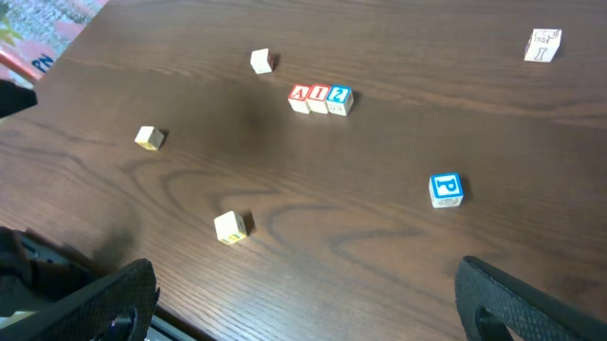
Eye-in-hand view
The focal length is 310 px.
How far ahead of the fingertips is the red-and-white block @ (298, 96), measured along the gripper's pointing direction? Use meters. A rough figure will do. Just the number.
0.40

